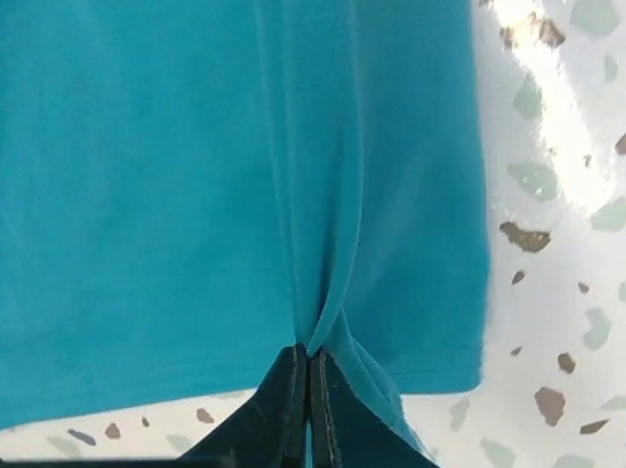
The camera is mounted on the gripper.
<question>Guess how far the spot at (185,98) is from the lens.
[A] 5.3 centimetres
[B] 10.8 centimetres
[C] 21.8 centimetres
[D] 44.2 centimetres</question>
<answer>C</answer>
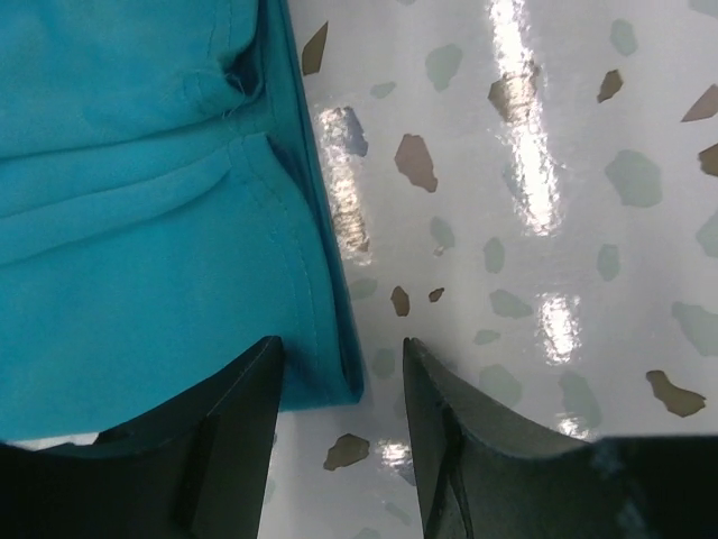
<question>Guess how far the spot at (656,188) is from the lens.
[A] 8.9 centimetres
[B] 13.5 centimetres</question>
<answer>B</answer>
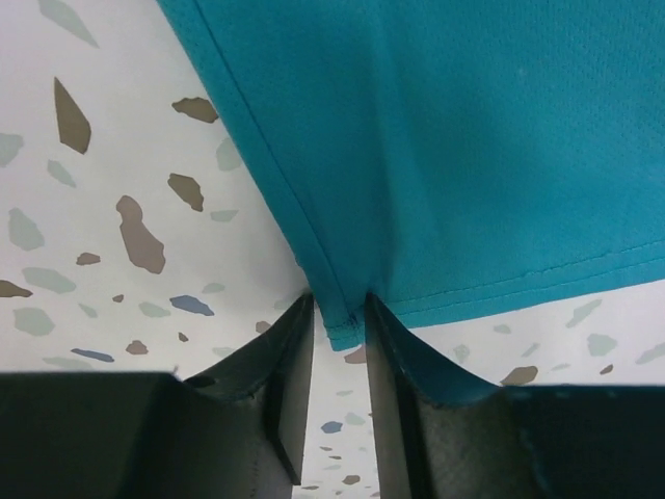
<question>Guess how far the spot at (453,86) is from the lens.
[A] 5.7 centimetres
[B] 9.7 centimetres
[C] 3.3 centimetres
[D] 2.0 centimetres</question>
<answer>B</answer>
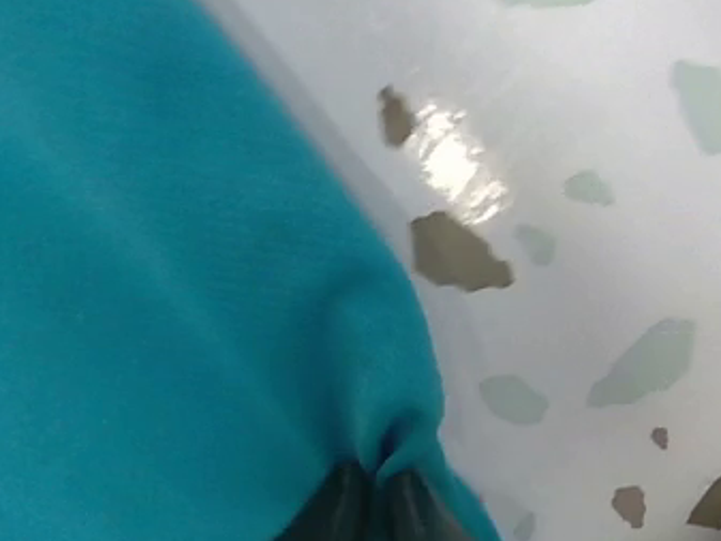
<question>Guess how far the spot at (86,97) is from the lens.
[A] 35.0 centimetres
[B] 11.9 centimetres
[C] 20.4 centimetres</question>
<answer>B</answer>
